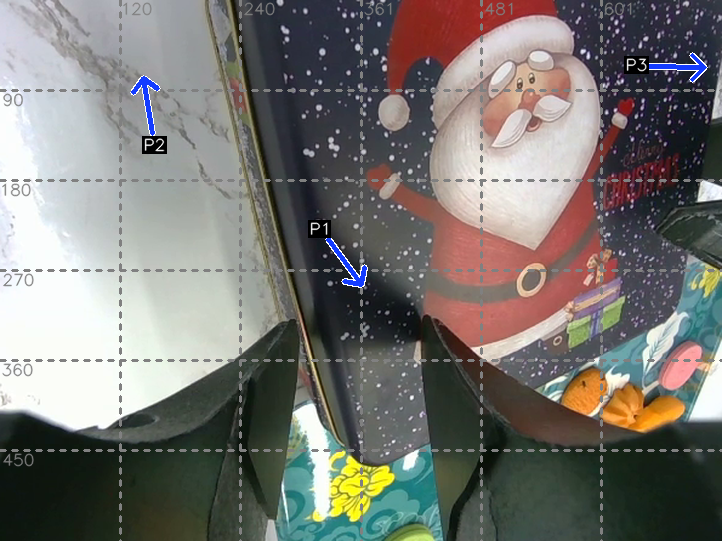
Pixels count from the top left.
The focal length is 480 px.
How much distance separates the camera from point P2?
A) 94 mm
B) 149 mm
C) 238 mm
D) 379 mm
B) 149 mm

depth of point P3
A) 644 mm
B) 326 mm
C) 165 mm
C) 165 mm

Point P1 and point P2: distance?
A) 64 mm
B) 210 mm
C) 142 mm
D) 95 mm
D) 95 mm

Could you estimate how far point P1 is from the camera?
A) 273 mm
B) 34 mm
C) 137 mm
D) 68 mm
C) 137 mm

